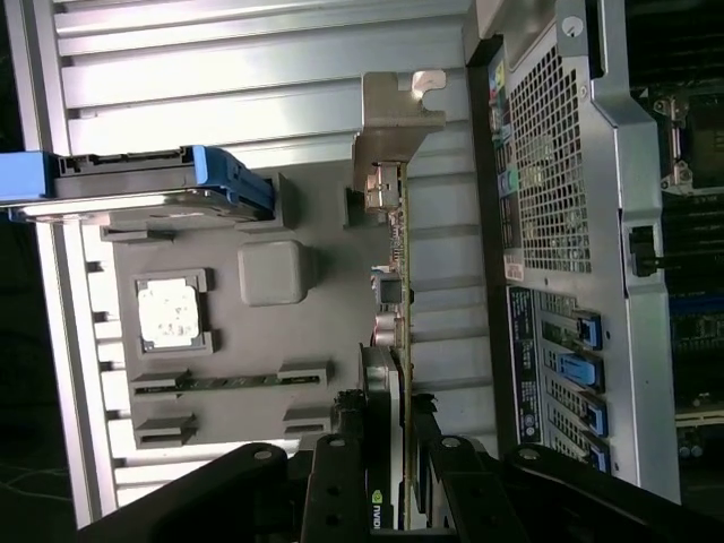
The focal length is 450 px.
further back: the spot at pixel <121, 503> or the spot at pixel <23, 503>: the spot at pixel <23, 503>
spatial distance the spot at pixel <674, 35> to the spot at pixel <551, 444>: 302 millimetres
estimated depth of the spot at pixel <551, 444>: 317 millimetres
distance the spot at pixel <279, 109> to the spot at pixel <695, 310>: 344 millimetres
